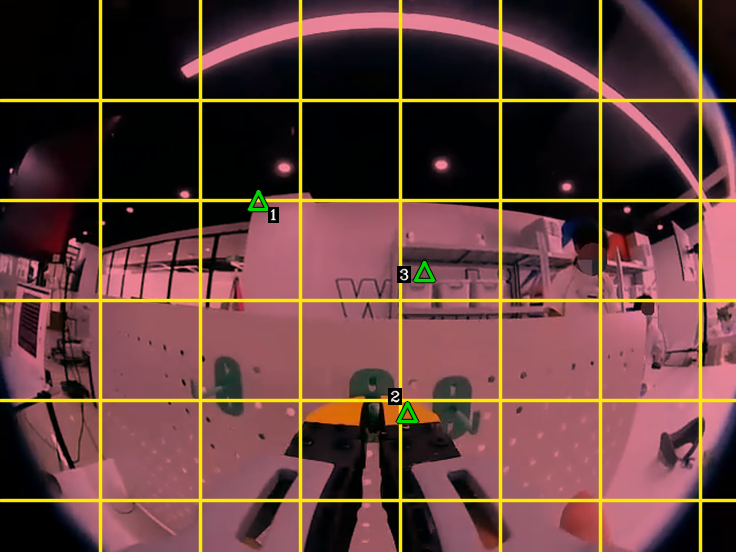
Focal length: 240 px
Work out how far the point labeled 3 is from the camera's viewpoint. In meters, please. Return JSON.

{"answer_m": 2.6}

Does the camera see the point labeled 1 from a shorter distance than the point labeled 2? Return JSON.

{"answer": false}

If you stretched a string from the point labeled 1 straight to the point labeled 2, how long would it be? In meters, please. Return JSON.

{"answer_m": 3.1}

